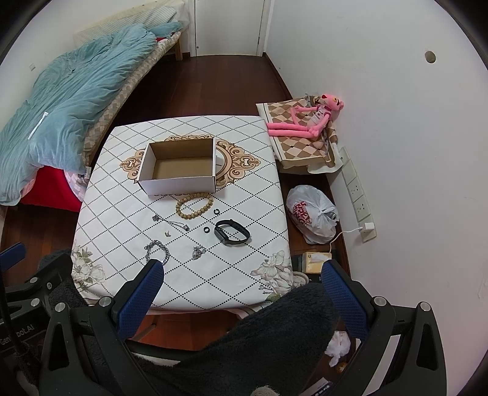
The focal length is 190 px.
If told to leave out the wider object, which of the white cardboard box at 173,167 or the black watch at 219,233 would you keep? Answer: the black watch
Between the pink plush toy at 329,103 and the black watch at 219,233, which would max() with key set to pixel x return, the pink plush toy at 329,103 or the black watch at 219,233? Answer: the pink plush toy
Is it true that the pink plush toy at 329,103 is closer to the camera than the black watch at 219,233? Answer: no
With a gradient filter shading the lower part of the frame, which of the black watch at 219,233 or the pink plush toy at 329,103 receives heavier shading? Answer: the black watch
